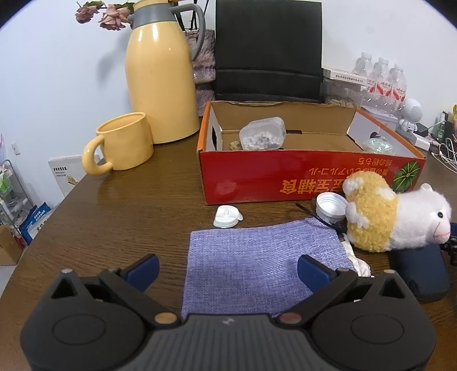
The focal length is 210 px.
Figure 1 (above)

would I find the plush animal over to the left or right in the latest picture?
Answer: Right.
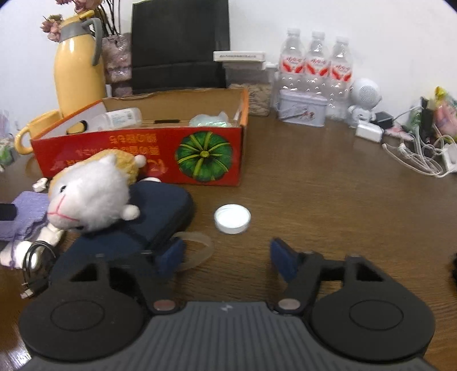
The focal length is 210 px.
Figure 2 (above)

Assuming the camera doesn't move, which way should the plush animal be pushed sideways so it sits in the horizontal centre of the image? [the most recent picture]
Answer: Right.
